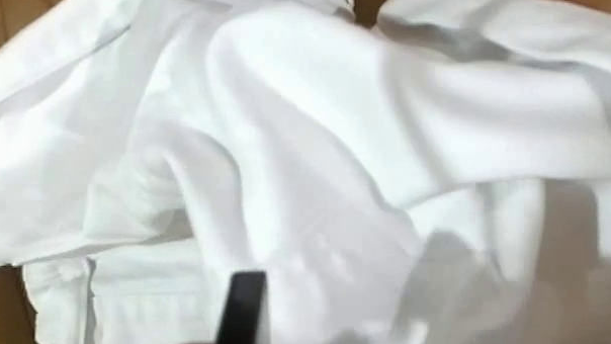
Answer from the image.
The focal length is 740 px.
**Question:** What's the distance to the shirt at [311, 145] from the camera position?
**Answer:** The depth is 20.7 centimeters.

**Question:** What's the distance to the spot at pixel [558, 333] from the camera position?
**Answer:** The depth is 21.2 centimeters.

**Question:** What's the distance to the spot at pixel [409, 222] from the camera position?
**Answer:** The depth is 19.9 centimeters.

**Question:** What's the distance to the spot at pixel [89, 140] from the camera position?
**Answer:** The depth is 33.5 centimeters.

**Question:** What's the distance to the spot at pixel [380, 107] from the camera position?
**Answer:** The depth is 19.8 centimeters.

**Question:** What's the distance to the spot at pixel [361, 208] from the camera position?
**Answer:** The depth is 20.1 centimeters.

